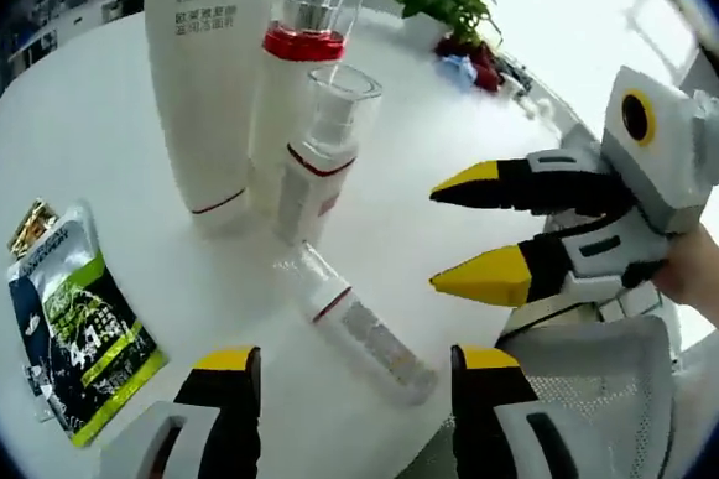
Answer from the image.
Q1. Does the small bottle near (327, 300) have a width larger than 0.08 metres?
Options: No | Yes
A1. No

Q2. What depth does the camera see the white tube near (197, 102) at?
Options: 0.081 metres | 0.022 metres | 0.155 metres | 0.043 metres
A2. 0.081 metres

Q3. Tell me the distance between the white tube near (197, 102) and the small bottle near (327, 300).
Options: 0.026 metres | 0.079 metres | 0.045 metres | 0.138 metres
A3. 0.138 metres

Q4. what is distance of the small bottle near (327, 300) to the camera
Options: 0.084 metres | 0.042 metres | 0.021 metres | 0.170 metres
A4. 0.170 metres

